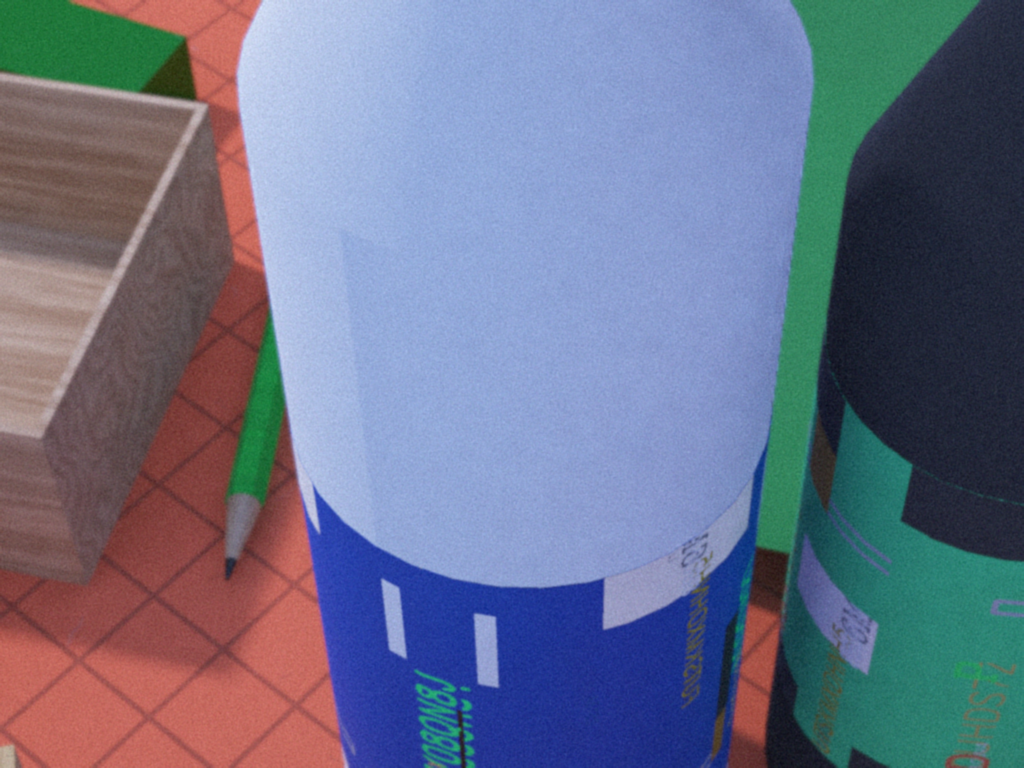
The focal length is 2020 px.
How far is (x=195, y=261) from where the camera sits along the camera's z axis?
571mm

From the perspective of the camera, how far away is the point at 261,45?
0.985ft

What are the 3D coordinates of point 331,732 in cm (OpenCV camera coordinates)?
(-4.5, 8.6, 50.0)

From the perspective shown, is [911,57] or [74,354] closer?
[74,354]

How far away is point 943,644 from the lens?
39.3 cm

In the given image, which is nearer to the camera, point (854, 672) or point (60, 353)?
point (854, 672)

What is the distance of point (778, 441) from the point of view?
550 millimetres

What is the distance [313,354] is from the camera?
0.319 metres

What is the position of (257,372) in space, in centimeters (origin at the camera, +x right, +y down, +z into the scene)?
(-7.1, -0.3, 56.6)

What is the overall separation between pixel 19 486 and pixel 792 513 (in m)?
0.196

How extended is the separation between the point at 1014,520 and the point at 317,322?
0.437 feet

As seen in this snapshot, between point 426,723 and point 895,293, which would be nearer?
point 895,293

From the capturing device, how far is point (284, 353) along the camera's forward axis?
336 millimetres

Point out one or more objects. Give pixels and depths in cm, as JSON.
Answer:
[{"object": "pencil", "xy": [255, 447], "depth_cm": 54.7}]

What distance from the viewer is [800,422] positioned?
0.557m

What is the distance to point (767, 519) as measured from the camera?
0.517 m

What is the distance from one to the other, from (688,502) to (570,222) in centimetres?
7.4

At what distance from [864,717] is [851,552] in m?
0.050
